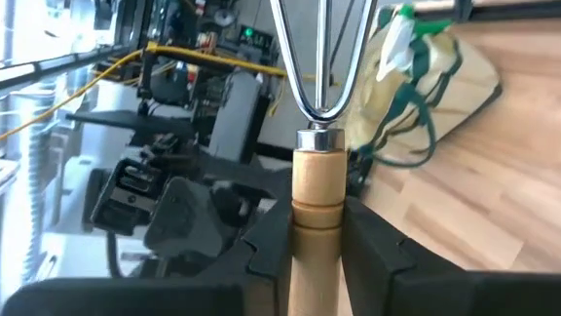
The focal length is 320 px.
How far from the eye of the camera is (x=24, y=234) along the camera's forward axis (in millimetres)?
4289

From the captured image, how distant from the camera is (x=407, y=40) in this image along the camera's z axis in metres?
0.381

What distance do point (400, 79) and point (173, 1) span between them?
16.831 feet

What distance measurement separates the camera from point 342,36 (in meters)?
2.551

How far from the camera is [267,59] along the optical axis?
4.222 metres

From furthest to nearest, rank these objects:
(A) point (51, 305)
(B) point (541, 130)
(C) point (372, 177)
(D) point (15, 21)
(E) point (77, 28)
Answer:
(E) point (77, 28)
(D) point (15, 21)
(C) point (372, 177)
(B) point (541, 130)
(A) point (51, 305)

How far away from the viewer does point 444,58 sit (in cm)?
36.6

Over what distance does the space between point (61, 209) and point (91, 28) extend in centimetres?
277.0

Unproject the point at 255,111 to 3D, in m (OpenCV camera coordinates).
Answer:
(-0.083, -0.155, 1.063)

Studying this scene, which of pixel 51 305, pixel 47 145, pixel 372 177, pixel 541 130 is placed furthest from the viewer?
pixel 47 145

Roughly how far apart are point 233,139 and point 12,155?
4.293 metres

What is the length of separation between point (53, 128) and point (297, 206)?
579.5cm

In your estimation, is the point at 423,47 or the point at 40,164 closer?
the point at 423,47

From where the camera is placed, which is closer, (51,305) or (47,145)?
(51,305)

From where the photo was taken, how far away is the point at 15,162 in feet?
13.136

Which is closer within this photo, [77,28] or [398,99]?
[398,99]

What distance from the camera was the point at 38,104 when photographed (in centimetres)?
392.3

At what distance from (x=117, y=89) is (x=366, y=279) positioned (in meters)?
5.817

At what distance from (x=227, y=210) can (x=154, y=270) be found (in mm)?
81

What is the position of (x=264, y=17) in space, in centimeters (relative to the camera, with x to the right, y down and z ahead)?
(-23.8, -211.1, 471.6)

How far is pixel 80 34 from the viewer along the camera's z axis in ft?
13.794

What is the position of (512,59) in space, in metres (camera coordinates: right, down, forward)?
(0.307, -0.130, 0.408)

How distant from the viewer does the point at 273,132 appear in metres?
3.592
